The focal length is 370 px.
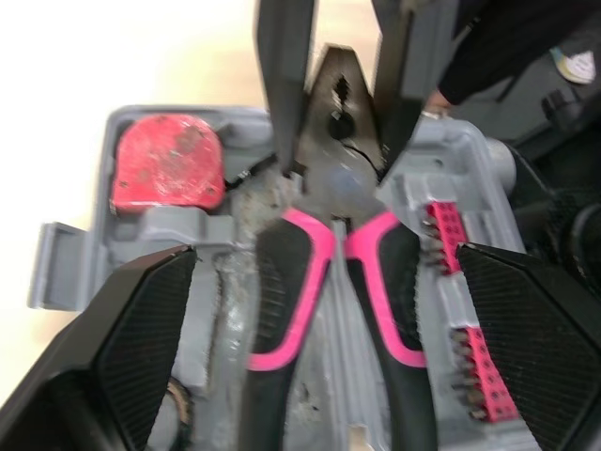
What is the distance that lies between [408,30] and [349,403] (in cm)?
16.2

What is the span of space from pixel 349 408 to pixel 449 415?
5.7 centimetres

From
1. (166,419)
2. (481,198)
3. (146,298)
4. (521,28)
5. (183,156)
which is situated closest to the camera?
(146,298)

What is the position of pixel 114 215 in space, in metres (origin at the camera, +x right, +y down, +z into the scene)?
(-0.102, -0.007, 0.202)

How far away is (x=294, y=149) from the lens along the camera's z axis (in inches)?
4.30

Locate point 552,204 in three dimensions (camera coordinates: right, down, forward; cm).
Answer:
(20.1, -1.9, 28.9)

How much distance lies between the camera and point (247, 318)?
0.20 m

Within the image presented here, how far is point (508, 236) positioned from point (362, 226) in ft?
0.54

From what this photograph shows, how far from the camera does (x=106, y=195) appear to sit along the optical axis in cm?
20.0

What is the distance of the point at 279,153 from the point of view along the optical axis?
0.365 feet

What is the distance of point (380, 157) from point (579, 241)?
23.4cm

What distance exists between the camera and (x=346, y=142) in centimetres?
11.0

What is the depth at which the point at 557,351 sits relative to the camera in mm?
64

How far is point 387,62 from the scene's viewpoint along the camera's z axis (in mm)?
105

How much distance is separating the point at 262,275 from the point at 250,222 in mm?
122

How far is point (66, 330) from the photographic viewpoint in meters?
0.06

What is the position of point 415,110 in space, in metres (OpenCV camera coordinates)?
(0.031, -0.031, 0.099)

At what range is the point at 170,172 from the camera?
0.21 m

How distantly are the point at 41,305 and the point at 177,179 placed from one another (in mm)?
89

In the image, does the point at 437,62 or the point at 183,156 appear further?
the point at 183,156

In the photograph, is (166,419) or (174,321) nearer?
(174,321)

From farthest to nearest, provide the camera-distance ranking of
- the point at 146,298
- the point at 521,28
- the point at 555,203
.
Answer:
1. the point at 521,28
2. the point at 555,203
3. the point at 146,298

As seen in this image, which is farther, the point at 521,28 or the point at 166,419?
the point at 521,28
